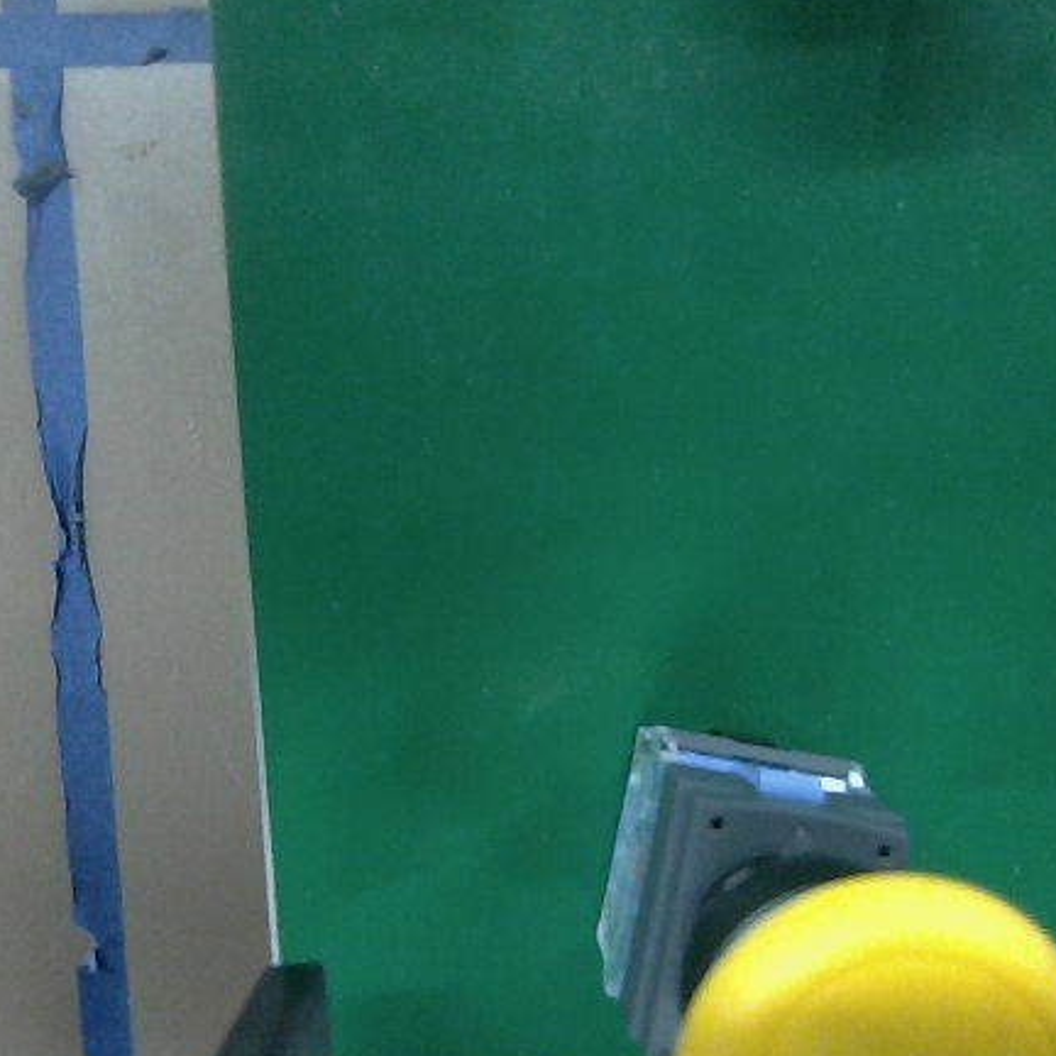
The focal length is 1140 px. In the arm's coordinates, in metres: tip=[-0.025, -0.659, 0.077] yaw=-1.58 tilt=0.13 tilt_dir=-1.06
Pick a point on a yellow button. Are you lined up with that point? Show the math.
Yellow button: at (895, 1020)
Going straight down, the gripper lands at: (666, 986)
Gap right in the picture ≈ 0.011 m
Gap up in the picture ≈ 0.019 m (measured in the arm's xy plane; from this camera angle, the point appears below the landing spot)
Picture right, in the arm's axes = (cos(yaw), sin(yaw)) = (cos(-1.58), sin(-1.58)) = (-0.009, -1.000)
Picture up, in the arm's axes = (-sin(yaw), cos(yaw)) = (1.000, -0.009)
Move = gap right × picture right + gap up × picture up = 0.011 × (-0.009, -1.000) + 0.019 × (1.000, -0.009) = (0.019, -0.011) m
Target = tip + move = (-0.025, -0.659) + (0.019, -0.011) = (-0.006, -0.670) m
Length of the move = √(0.019² + (-0.011)²) = 0.022 m
Lined up (within 0.02 m)? 0.022 ≥ 0.02, so no
